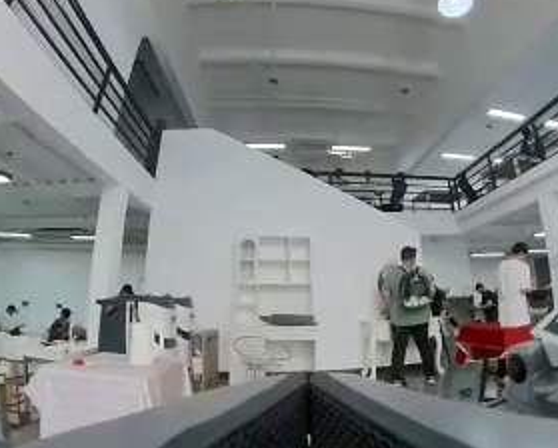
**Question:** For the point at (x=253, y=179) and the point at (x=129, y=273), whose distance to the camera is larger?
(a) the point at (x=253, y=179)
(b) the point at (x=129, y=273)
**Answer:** (b)

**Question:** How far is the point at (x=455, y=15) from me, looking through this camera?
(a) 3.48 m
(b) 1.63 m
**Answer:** (a)

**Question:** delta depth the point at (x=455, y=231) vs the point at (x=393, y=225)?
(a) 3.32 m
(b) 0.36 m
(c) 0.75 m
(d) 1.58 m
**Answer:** (d)

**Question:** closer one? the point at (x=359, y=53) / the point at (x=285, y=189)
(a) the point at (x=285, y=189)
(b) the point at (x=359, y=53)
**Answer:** (a)

